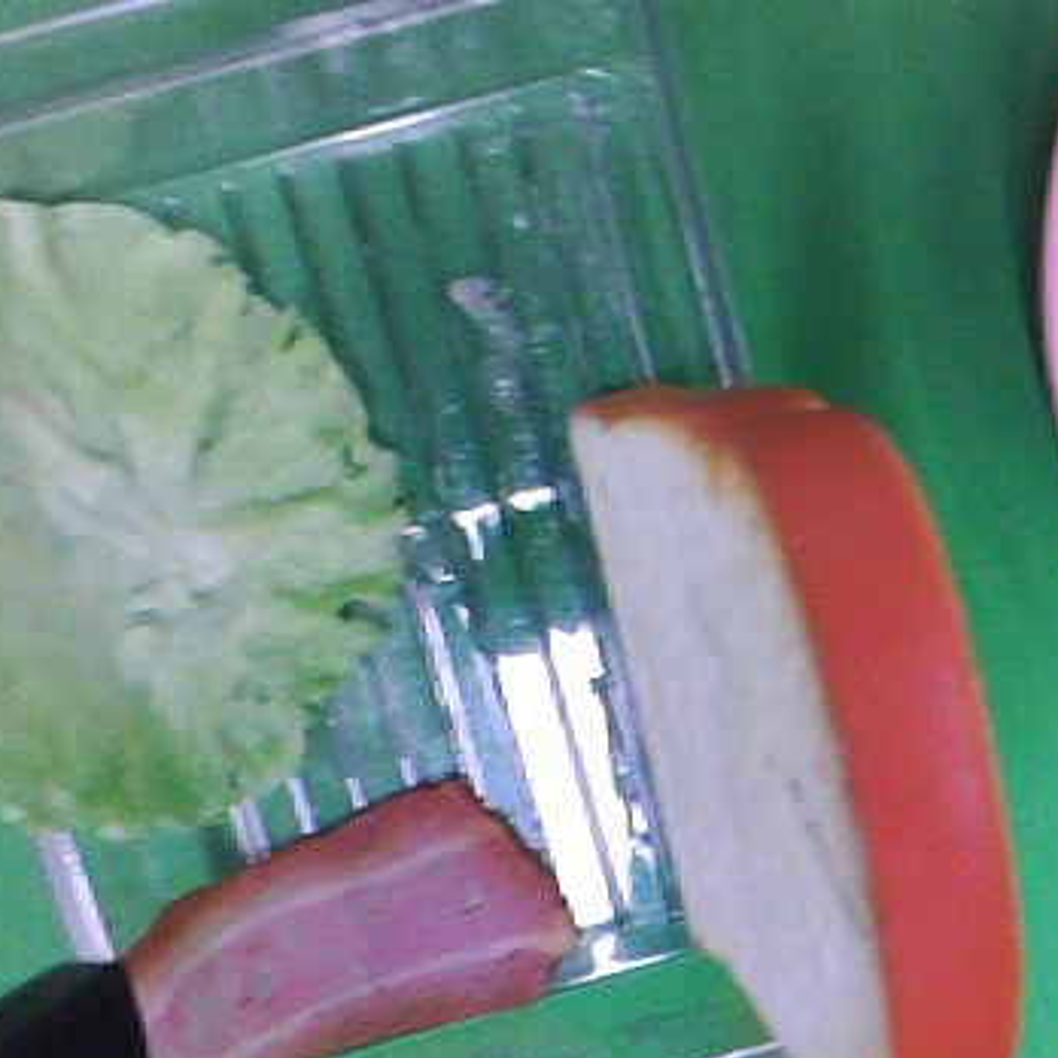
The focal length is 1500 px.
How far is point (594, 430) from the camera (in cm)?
26.2
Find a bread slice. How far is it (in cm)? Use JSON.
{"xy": [773, 560], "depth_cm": 17.3}
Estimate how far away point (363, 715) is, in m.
0.299
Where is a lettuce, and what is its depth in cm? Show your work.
Pixel: (120, 518)
Edge pixels: (102, 828), (123, 208)
Apparent size = sqrt((123 - 102)^2 + (828 - 208)^2) = 620 px
Actual size ≈ 11.5 cm
Distance from the camera = focal length * actual size / apparent size = 1500 * 11.5 / 620 = 27.8 cm
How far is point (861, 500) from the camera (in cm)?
17.2
